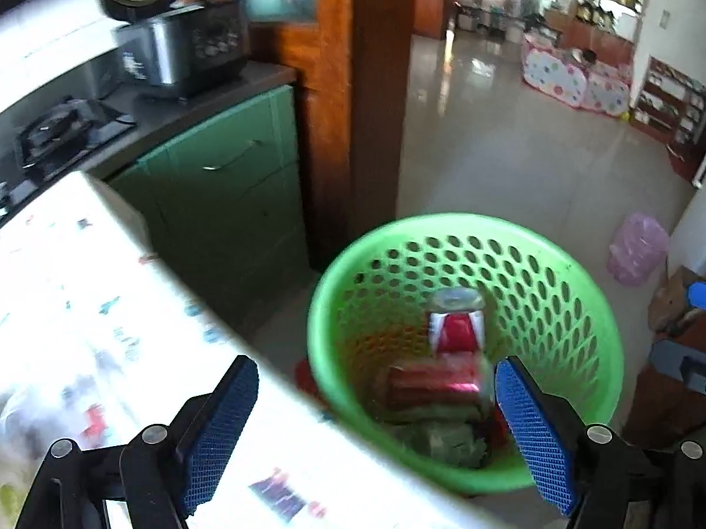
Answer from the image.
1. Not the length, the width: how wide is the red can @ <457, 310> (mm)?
~60 millimeters
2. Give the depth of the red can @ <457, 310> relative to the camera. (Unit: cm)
~37.2 centimeters
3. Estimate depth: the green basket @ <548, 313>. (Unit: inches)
~14.5 inches
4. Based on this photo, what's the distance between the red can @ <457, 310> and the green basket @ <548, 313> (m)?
~0.106 meters
